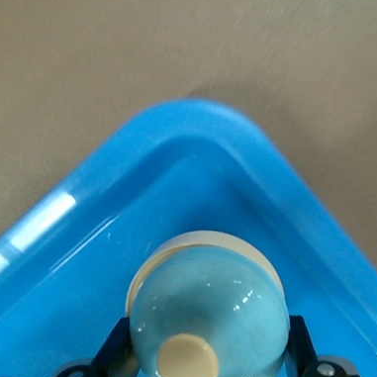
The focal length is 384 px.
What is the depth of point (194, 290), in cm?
12.6
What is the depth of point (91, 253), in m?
0.18
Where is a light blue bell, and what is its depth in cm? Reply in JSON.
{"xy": [210, 321], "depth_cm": 12.2}
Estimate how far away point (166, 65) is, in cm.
16.6
